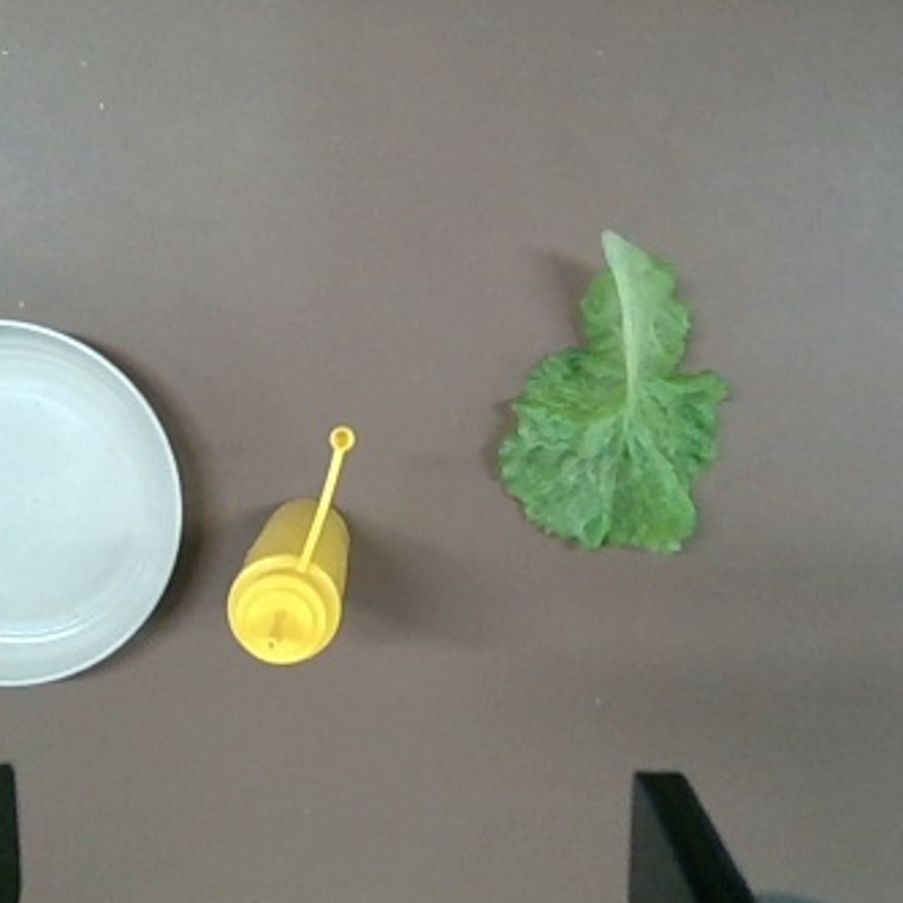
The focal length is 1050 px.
**Would a coin placed midway between the yellow squeeze bottle at (283, 600) and the lettuce leaf be on the right of the lettuce leaf in the photo?**
no

**As the camera sees it, on which side, right or left, is the lettuce leaf free to be touched without a sideways swipe also catching the yellow squeeze bottle at (283, 600)?**
right

**If the photo is cropped starting at the lower edge, would the lettuce leaf be removed before the yellow squeeze bottle at (283, 600)?**
no

